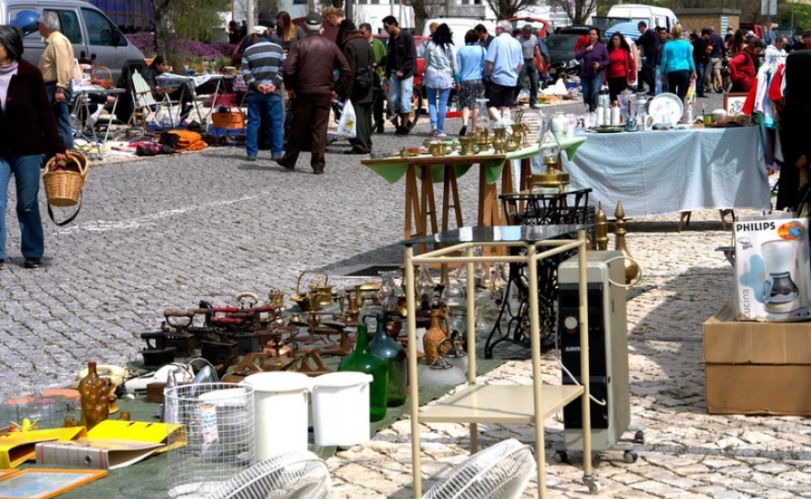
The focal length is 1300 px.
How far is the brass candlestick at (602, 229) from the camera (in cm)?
771.9
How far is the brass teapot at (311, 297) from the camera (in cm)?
837.5
